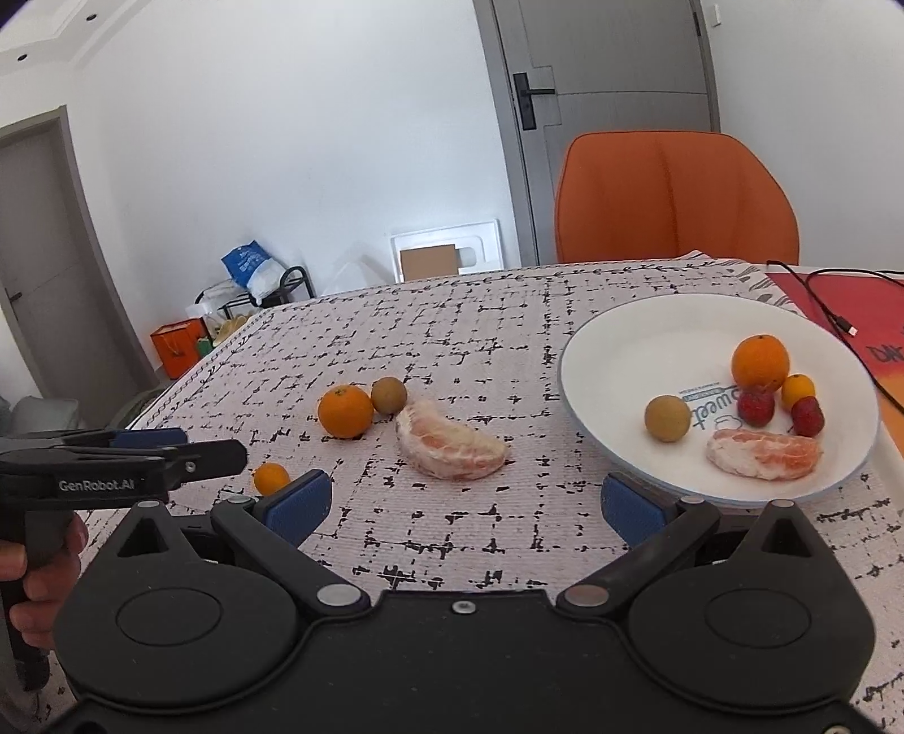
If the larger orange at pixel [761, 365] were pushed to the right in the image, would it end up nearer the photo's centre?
No.
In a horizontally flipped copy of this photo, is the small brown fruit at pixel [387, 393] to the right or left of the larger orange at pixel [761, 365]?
Right.
